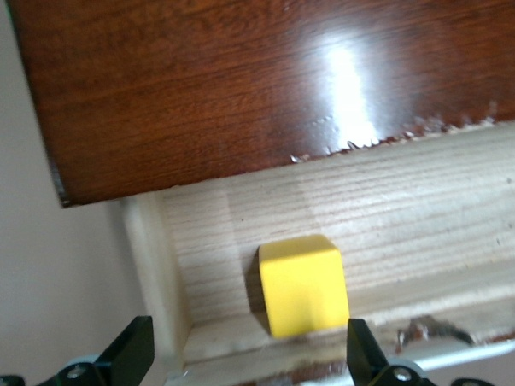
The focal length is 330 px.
Input: Where does the yellow block at (301, 268) sit, left or right, with respect to the gripper?
Output: right
Input: how much further does the gripper need to advance to be level with the yellow block at (301, 268)
[cm]
Output: 3.7
Input: Which direction along the image's vertical axis must the gripper shift to point at the yellow block at (301, 268)?
Output: up
